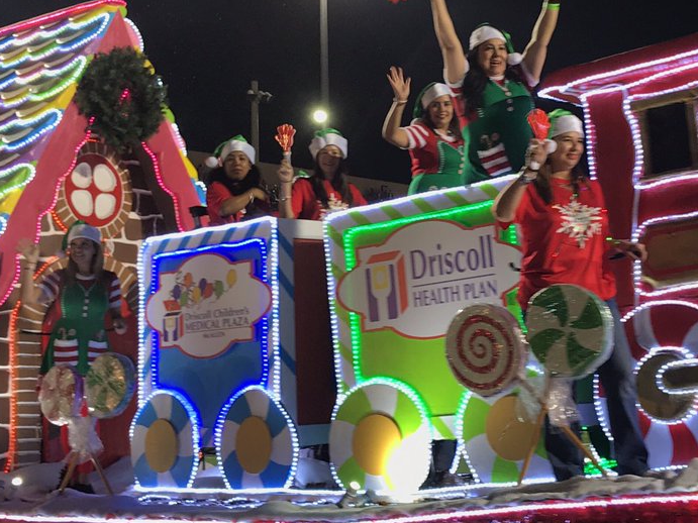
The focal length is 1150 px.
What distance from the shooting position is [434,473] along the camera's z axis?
643cm

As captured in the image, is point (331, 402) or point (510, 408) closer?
point (510, 408)

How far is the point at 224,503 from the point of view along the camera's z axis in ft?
20.3

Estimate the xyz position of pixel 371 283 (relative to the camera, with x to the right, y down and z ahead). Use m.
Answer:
(0.12, 0.12, 6.17)

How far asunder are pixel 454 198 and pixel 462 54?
1040 millimetres

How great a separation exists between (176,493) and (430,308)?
204cm

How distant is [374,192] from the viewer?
29.2 m

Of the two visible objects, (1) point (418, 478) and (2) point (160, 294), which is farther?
(2) point (160, 294)

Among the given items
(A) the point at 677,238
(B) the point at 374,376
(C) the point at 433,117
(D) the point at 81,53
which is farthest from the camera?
(D) the point at 81,53

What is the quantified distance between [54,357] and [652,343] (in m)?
3.91

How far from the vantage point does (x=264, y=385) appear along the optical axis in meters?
6.46

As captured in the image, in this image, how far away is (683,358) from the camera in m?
4.99

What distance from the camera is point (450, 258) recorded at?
230 inches

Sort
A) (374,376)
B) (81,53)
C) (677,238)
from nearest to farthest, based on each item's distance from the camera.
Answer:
(677,238)
(374,376)
(81,53)

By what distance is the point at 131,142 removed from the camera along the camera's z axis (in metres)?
8.95

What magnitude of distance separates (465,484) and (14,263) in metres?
3.55

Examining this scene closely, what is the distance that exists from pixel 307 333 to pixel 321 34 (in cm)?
1348

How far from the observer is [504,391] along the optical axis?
4811mm

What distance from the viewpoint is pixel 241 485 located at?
21.3ft

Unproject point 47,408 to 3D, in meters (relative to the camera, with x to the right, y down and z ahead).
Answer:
(-1.74, 0.85, 6.78)

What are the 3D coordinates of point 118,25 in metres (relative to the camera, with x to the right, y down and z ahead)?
(-1.84, -1.89, 9.34)

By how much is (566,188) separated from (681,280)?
0.66m
